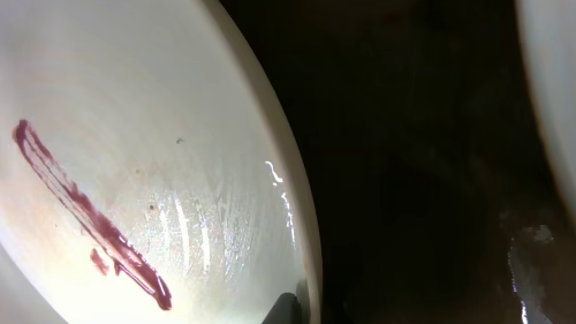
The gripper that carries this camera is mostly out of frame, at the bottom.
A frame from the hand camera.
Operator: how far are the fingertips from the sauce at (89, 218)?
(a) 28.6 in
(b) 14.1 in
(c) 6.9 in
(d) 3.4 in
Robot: d
